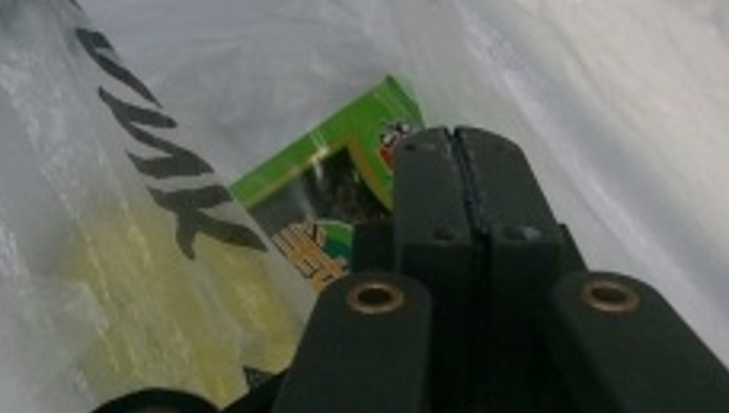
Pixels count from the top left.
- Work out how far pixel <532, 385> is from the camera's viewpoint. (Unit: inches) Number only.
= 3.2
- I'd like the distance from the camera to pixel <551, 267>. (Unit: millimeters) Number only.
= 79
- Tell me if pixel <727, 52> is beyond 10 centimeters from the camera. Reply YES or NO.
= YES
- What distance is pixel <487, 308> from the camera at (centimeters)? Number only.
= 8.1
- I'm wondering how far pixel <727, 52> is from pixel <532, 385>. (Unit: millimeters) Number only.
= 211
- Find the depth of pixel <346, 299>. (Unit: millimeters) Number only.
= 74
